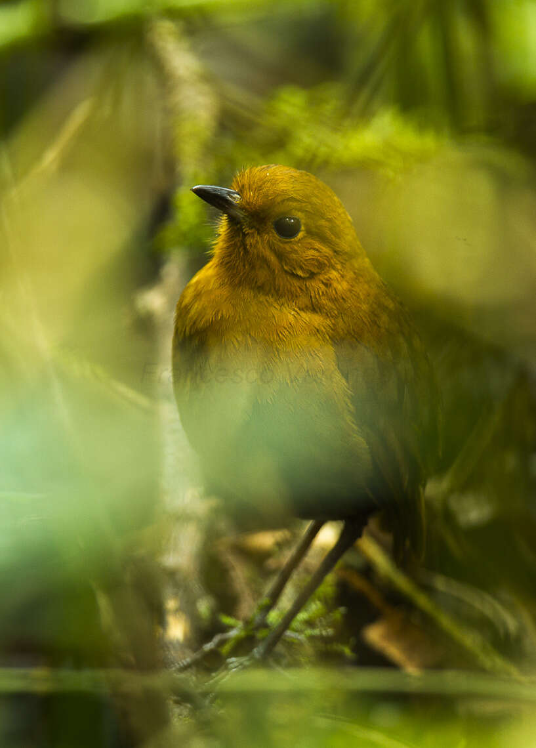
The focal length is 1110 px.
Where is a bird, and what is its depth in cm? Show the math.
Pixel: (303, 374)
Edges: (250, 168), (344, 550)
Apparent size = sqrt((344 - 250)^2 + (550 - 168)^2) = 393 px
True size ≈ 10.3 cm
Depth = focal length * true size / apparent size = 1110 * 10.3 / 393 = 29.1 cm
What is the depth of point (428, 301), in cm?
33.5
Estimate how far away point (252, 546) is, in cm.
37.8
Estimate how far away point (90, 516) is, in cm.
26.9
